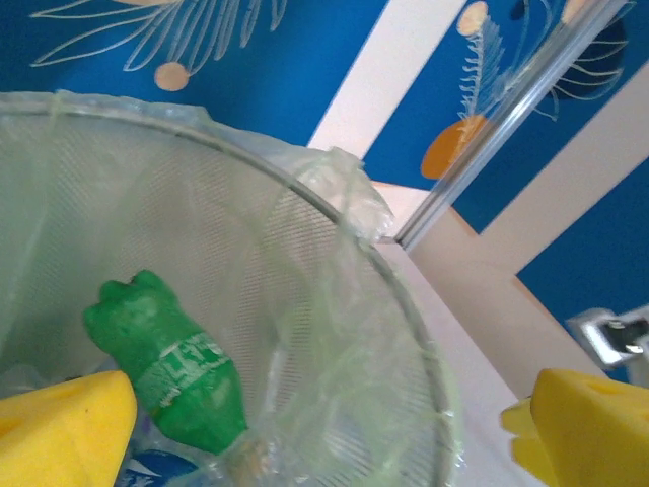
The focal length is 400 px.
am i left of the green bottle at 186,380
(A) No
(B) Yes
A
What's the along-axis gap between the gripper tips and the green bottle at 186,380?
(A) 11.8 cm
(B) 20.3 cm
A
